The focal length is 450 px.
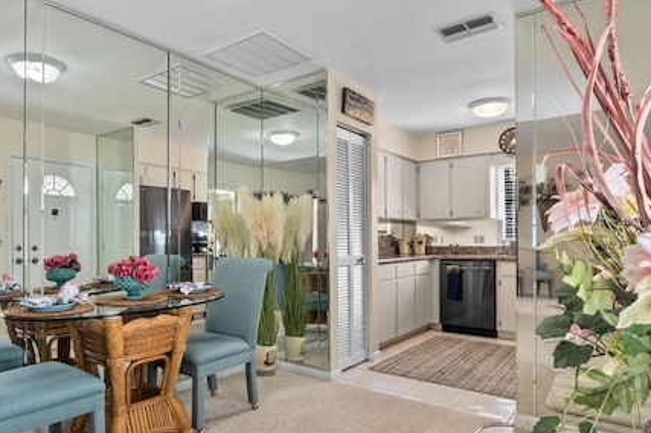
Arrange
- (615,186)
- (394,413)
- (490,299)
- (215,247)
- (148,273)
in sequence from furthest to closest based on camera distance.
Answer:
1. (490,299)
2. (215,247)
3. (394,413)
4. (148,273)
5. (615,186)

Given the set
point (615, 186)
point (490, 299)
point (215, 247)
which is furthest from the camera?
point (490, 299)

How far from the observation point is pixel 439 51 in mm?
3569

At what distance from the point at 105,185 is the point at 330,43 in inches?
75.1

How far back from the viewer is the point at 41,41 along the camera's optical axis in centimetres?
251

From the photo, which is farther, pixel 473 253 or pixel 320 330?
pixel 473 253

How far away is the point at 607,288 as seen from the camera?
742 mm

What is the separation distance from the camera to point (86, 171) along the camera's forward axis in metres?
2.72

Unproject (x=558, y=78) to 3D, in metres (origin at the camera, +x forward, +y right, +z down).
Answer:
(2.97, 1.39, -0.84)

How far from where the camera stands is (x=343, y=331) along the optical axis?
409 cm

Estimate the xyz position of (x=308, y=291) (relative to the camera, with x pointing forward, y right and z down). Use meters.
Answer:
(4.02, -0.17, 0.68)

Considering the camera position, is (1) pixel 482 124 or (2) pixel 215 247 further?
(1) pixel 482 124

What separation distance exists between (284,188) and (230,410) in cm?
192

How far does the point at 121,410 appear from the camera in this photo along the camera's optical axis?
218 cm

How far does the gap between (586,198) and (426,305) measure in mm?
5195

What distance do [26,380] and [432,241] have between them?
5537 millimetres

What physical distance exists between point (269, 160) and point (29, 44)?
6.99 feet

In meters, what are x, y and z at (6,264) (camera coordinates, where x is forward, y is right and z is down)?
(2.32, -1.82, 0.27)

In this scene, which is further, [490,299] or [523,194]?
[490,299]

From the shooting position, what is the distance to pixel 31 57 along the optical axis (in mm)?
2460

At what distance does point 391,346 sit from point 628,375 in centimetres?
448

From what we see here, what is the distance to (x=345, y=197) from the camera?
4223 mm

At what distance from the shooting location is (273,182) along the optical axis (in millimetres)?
4065
